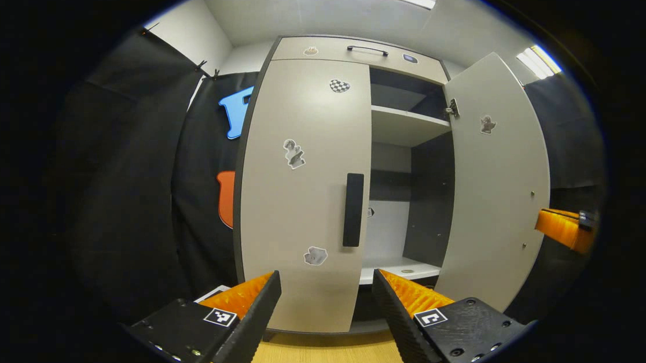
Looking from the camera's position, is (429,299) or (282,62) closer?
(429,299)

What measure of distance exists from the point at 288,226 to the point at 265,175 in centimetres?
11.5

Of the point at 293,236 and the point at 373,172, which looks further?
the point at 373,172

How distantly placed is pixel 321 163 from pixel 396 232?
0.476m

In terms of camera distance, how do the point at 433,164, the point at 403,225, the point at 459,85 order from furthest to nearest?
the point at 403,225, the point at 433,164, the point at 459,85

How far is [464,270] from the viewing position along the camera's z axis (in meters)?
0.271

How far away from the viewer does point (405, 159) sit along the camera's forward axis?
0.648 m

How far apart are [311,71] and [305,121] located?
6.08 inches

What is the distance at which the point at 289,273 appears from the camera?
1.038ft

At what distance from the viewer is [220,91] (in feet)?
2.498

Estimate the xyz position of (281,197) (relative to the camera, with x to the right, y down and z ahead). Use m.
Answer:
(-0.076, 0.033, 0.328)

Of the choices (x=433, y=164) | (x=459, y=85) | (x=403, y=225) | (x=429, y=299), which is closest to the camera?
(x=429, y=299)

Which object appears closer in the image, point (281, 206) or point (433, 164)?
point (281, 206)

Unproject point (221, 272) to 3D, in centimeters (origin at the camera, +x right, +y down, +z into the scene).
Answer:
(-46.5, 45.0, 64.4)

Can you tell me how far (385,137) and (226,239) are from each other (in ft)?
2.492

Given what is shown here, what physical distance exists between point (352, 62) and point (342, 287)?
1.911ft

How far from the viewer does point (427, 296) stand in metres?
0.081

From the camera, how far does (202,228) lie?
65.8 cm

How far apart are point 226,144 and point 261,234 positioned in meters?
0.601

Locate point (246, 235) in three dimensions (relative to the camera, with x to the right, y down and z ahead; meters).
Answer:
(-0.147, 0.115, 0.319)

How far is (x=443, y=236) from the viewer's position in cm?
39.8

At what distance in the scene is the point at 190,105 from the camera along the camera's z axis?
69.3 centimetres

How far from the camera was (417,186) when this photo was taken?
0.590m
